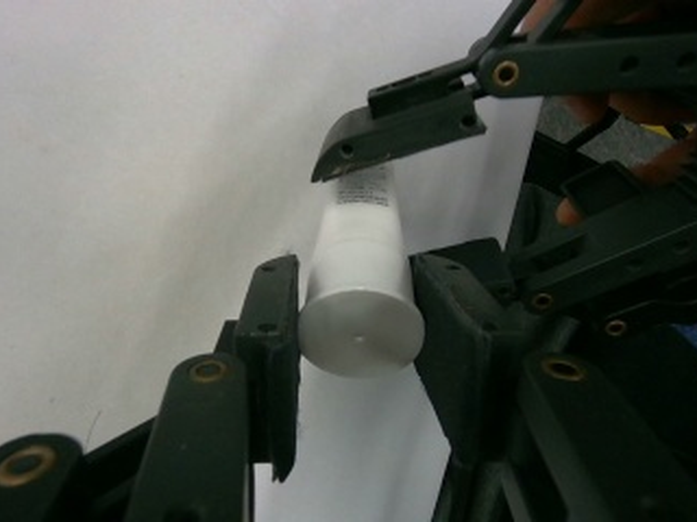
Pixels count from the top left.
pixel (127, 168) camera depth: 17.6 centimeters
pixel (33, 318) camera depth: 15.8 centimeters
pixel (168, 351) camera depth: 16.7 centimeters
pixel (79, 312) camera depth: 16.2 centimeters
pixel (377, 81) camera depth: 21.1 centimeters
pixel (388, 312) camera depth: 8.2 centimeters
